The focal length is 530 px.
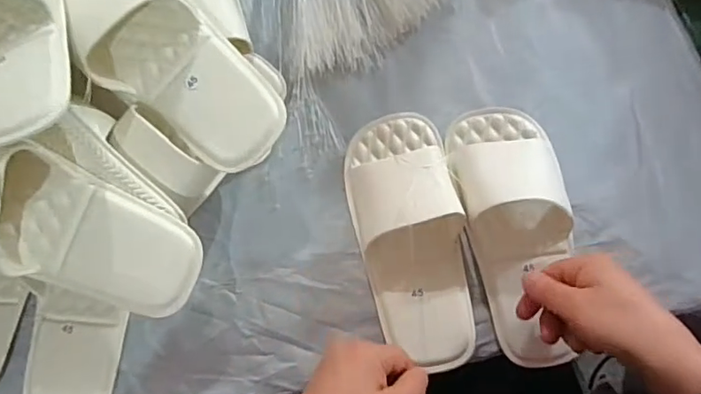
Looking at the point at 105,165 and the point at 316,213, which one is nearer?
the point at 105,165

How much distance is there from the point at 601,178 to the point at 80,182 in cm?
46.7

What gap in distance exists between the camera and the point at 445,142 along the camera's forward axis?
0.515 meters

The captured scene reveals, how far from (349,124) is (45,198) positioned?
0.277m

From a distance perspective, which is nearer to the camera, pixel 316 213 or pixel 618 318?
pixel 618 318

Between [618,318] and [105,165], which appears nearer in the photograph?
[618,318]

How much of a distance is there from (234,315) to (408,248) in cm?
17.1

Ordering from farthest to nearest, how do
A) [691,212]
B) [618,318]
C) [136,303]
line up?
[691,212], [136,303], [618,318]

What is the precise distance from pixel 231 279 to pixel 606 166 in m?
0.372

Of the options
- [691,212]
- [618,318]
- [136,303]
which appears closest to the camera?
[618,318]

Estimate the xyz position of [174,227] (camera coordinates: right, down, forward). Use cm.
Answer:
(-14.6, 2.5, 44.2)

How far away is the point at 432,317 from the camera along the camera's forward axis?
1.521ft

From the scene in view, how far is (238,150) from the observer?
459mm

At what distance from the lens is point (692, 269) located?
1.583ft

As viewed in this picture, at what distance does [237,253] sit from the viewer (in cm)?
50.4

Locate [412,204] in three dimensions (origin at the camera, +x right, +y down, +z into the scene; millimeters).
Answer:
(54, 7, 466)

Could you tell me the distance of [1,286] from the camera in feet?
1.635

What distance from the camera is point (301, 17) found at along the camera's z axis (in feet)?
1.805

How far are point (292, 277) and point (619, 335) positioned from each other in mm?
273

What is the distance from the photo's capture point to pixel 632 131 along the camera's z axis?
1.683 feet

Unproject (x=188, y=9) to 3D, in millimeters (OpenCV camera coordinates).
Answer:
(-143, -166, 472)

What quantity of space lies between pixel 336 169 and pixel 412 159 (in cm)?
8.0

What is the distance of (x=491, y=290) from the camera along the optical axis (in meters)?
0.472
